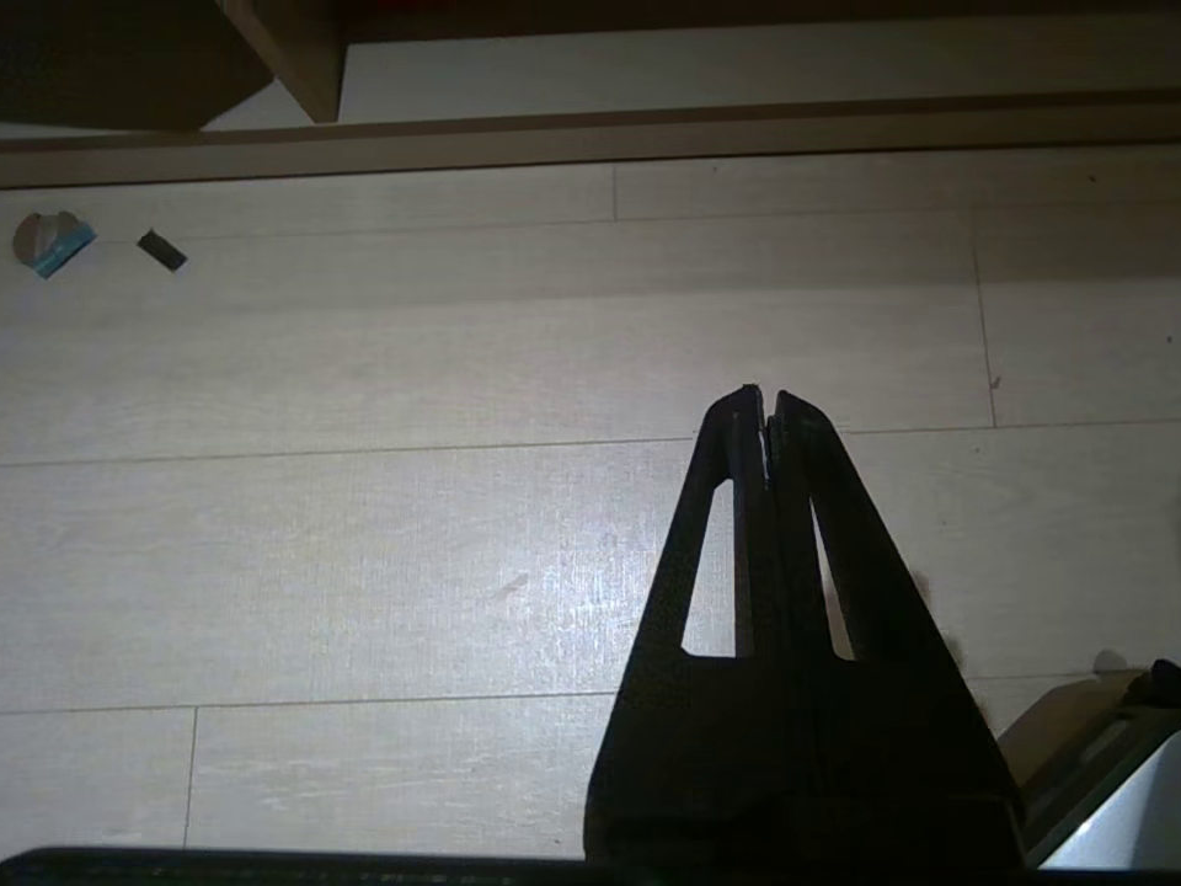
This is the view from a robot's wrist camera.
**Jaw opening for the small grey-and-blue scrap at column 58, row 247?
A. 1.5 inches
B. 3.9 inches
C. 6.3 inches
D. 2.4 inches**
D.

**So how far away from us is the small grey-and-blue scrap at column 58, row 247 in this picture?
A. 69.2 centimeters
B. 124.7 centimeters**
A.

